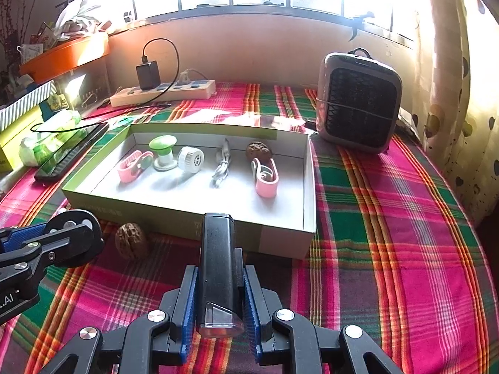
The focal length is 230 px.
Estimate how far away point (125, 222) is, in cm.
19.8
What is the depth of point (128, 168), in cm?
23.9
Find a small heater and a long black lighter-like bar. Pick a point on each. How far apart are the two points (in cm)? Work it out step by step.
Small heater: pixel (357, 102), depth ≈ 22.1 cm
Long black lighter-like bar: pixel (218, 263), depth ≈ 10.8 cm
Offset in the image plane ≈ 24.2 cm
Depth offset = 22.1 − 10.8 = 11.3 cm
Total distance = √(offset in the image plane² + depth offset²) = √(24.2² + 11.3²) = 26.7 cm
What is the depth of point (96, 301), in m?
0.155
